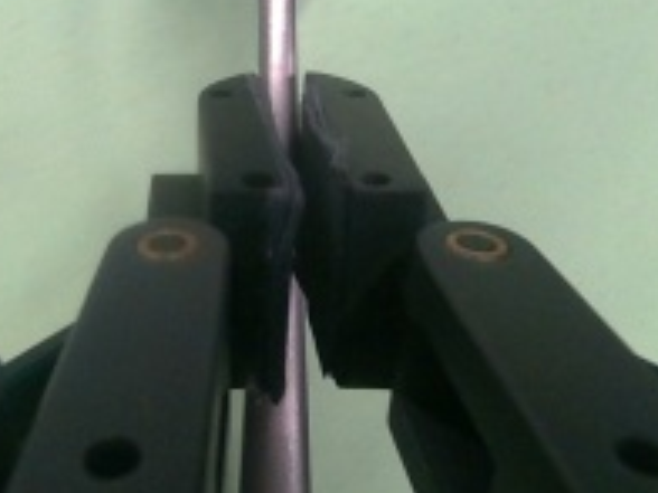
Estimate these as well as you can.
The point at <495, 417> appears at a camera distance of 6.5 cm.
Between the point at <552, 189> and the point at <139, 15>, the distance is 9.1 cm.
Given the point at <253, 451> and the point at <636, 283>, the farther one from the lens is the point at <636, 283>.
The point at <139, 15> sits 13.0 cm from the camera.
Comparing how far the point at <552, 189> and the point at <525, 451> are from the camera, the nearer is the point at <525, 451>.
The depth of the point at <468, 457> is 8.0 cm.
